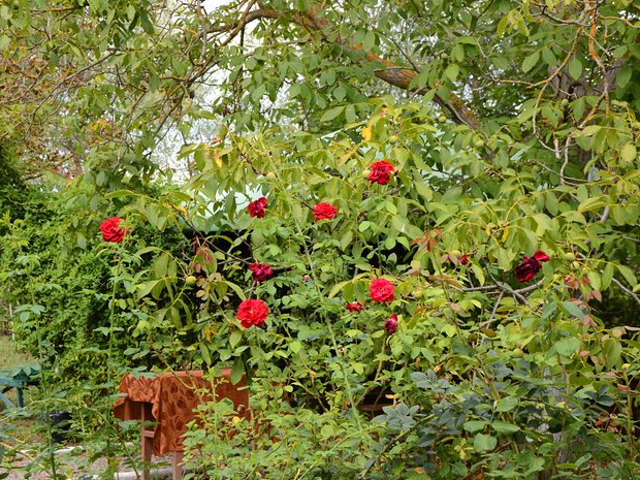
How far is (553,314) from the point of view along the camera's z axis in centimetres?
218

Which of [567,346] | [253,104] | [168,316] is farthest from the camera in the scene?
[253,104]

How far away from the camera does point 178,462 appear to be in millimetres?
4863

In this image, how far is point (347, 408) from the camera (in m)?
2.91

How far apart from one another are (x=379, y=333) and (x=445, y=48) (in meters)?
2.99

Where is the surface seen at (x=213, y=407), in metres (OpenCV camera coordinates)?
(-0.38, 0.59, 2.56)

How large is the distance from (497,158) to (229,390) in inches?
94.2

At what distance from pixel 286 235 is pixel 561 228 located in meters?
1.05

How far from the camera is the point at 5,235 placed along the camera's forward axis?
662cm

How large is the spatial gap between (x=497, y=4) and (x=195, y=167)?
83.6 inches

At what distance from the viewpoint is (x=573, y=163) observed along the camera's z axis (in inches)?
160

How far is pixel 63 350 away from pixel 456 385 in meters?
5.13

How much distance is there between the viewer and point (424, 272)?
2404mm

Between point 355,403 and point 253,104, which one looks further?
point 253,104

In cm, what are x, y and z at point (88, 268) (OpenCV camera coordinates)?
(-203, 25, 635)

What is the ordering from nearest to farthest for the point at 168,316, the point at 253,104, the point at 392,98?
the point at 168,316 → the point at 392,98 → the point at 253,104

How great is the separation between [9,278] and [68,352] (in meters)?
1.17

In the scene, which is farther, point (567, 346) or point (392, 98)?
point (392, 98)

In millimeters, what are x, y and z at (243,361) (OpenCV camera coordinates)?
(-282, 445, 2670)

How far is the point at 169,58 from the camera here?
4437 mm

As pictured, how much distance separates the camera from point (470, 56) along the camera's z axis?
4437mm

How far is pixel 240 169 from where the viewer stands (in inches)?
107

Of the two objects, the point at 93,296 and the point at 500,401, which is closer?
the point at 500,401
